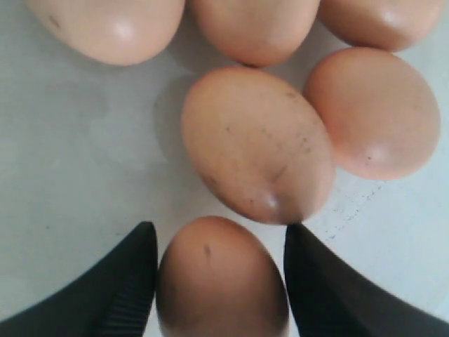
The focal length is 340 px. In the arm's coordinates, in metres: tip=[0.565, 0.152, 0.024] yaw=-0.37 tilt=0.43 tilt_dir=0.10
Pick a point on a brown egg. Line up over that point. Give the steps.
Brown egg: pixel (374, 103)
Where the gripper would land: (221, 246)
Gap right in the picture: about 0.045 m
Gap up in the picture: about 0.051 m
Picture right, in the arm's axes = (cos(yaw), sin(yaw)) = (cos(-0.37), sin(-0.37)) = (0.932, -0.362)
Picture up, in the arm's axes = (-sin(yaw), cos(yaw)) = (0.362, 0.932)
Move = gap right * picture right + gap up * picture up = 0.045 * (0.932, -0.362) + 0.051 * (0.362, 0.932) = (0.060, 0.031) m
Target = tip + move = (0.565, 0.152) + (0.060, 0.031) = (0.625, 0.183) m
Length of the move = sqrt(0.060^2 + 0.031^2) = 0.068 m
Lined up before the move (within 0.02 m)? 0.068 >= 0.02, so no
